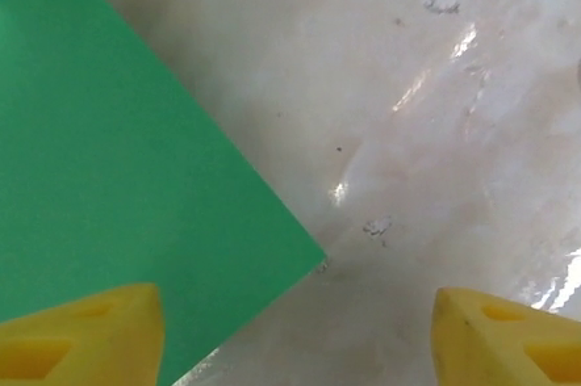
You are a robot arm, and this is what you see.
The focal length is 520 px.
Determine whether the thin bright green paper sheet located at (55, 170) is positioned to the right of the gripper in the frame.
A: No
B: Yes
A
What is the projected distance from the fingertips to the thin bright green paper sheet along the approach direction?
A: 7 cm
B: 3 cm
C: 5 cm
B
